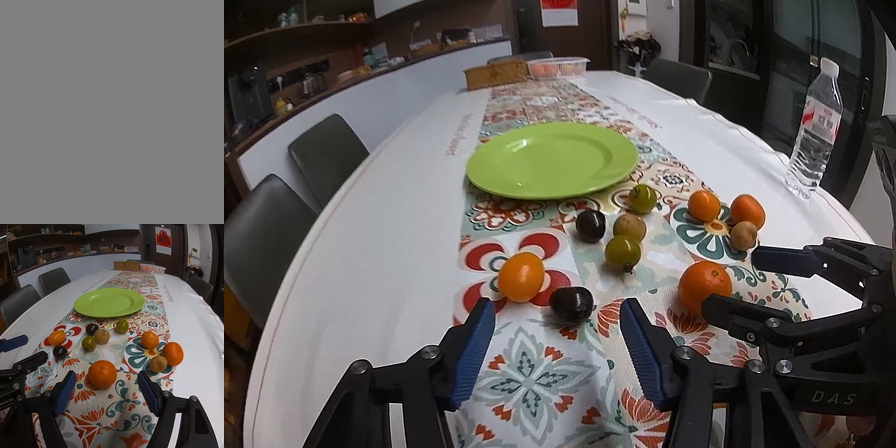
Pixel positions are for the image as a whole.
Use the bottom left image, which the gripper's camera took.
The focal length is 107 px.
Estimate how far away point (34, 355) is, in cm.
11.0
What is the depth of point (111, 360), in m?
0.179
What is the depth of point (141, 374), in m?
0.106
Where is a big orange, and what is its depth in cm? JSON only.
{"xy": [102, 373], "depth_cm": 12.9}
